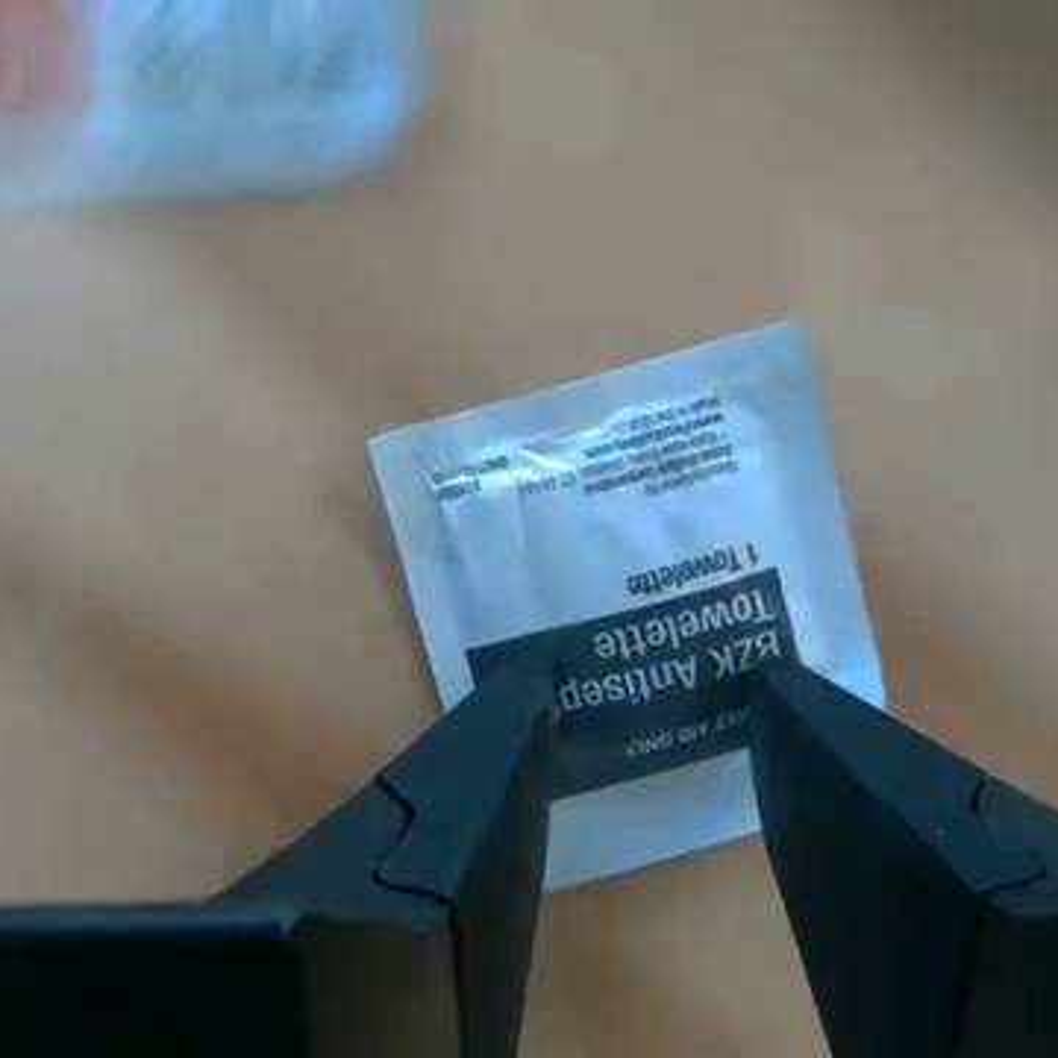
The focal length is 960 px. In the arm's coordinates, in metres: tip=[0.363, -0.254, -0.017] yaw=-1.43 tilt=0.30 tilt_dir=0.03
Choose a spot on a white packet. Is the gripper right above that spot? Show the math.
White packet: at (33, 101)
Where the gripper would land: (661, 696)
Offset right in the picture ≈ -0.059 m
Offset up in the picture ≈ 0.058 m
Picture right, in the arm's axes = (cos(yaw), sin(yaw)) = (cos(-1.43), sin(-1.43)) = (0.140, -0.990)
Picture up, in the arm's axes = (-sin(yaw), cos(yaw)) = (0.990, 0.140)
Move = offset right * picture right + offset up * picture up = -0.059 * (0.140, -0.990) + 0.058 * (0.990, 0.140) = (0.049, 0.067) m
Goal = tip + move = (0.363, -0.254) + (0.049, 0.067) = (0.412, -0.187) m
Distance to move = sqrt(0.049^2 + 0.067^2) = 0.083 m
Lined up (within 0.02 m)? 0.083 >= 0.02, so no
